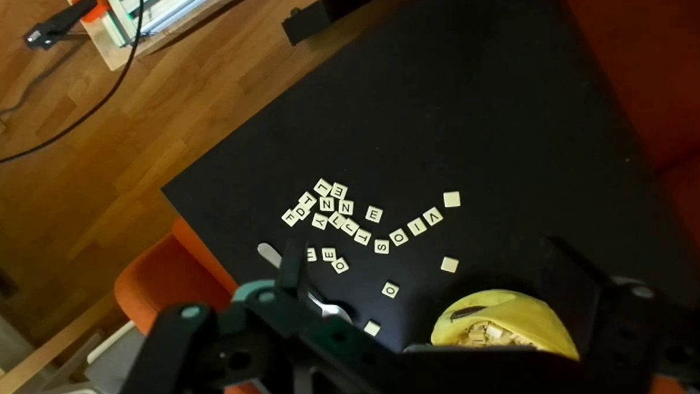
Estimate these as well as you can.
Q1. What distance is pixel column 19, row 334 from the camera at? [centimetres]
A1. 224.5 centimetres

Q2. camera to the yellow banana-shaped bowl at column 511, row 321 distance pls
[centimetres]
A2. 50.3 centimetres

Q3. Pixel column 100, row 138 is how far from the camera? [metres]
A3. 1.685 metres

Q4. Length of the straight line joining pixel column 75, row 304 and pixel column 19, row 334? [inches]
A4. 18.2 inches

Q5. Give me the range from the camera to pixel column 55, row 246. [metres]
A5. 1.976 metres

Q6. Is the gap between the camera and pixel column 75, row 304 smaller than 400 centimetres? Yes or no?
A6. Yes

